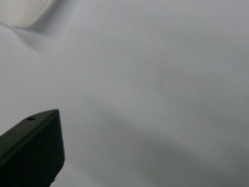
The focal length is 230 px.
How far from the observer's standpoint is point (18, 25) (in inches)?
6.87

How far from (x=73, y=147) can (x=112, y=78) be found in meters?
0.048

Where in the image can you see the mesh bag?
[18, 1]

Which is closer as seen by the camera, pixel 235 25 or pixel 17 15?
pixel 235 25

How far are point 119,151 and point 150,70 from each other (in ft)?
0.171

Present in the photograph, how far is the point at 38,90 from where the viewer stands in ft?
0.512

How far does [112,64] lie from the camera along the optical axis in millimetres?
148

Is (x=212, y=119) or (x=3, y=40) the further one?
(x=3, y=40)

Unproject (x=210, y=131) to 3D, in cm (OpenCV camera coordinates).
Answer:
(4.9, 2.1, 12.5)

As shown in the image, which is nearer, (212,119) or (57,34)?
(212,119)

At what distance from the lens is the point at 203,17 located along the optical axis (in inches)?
5.64

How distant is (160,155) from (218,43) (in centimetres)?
7.7

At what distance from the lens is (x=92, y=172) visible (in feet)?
0.441

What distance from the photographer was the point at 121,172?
131 mm

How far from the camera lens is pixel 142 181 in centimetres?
12.7

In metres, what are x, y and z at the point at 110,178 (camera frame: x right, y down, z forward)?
(-0.008, 0.048, 0.132)

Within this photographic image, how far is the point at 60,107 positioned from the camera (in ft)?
0.495
